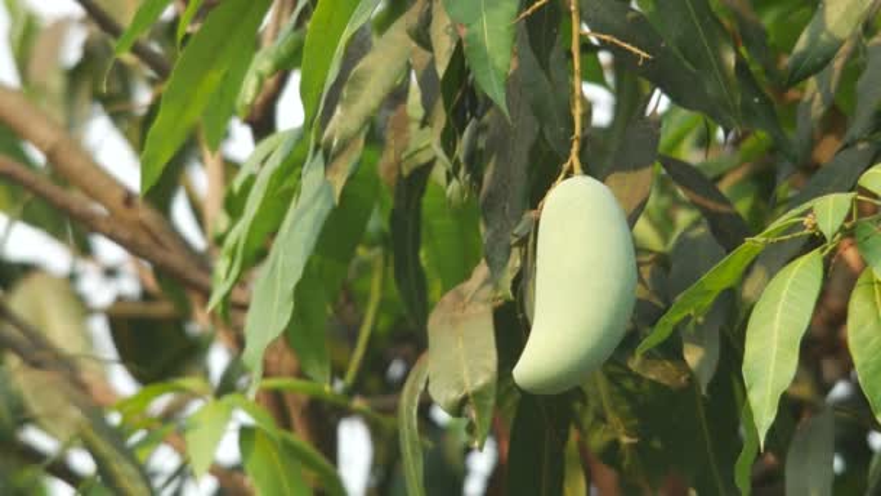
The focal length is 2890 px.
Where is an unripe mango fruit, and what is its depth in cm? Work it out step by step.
Position in the image: (577, 286)
Edges: (560, 390), (597, 182)
Size in pixels = sqrt((597 - 560)**2 + (390 - 182)**2) = 211 px
Real size ~ 12.2 cm
Distance from the camera = focal length * real size / size in pixels = 2890 * 12.2 / 211 = 167.1 cm
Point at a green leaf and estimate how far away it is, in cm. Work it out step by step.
Position in the image: (286, 264)
Edges: (254, 383), (323, 160)
Size in pixels = sqrt((323 - 254)**2 + (383 - 160)**2) = 233 px
Real size ~ 17.0 cm
Distance from the camera = focal length * real size / size in pixels = 2890 * 17.0 / 233 = 210.9 cm
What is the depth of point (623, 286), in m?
1.67
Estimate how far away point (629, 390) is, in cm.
217.4
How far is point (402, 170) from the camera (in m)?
2.19
